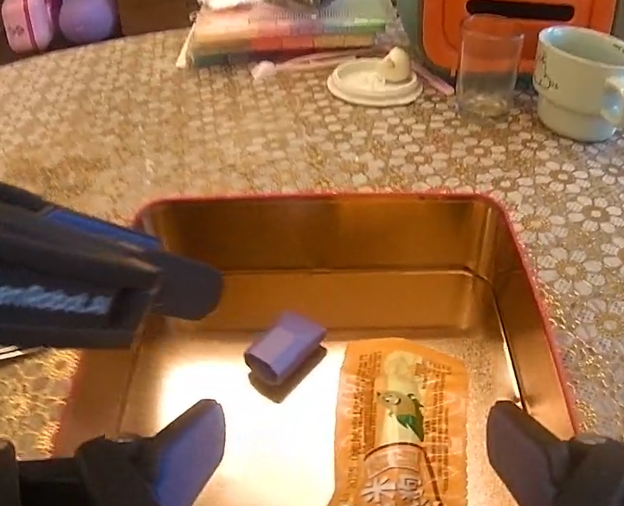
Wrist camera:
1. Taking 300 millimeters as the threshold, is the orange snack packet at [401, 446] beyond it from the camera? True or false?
false
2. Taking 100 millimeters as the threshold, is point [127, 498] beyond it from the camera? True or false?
false
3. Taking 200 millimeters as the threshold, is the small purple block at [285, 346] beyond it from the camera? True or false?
true
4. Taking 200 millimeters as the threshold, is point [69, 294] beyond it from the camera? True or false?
false
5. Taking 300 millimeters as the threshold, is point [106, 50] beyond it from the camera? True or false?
true
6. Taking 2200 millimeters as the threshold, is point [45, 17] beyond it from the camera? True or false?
false
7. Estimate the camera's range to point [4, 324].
Maybe 93 millimeters.
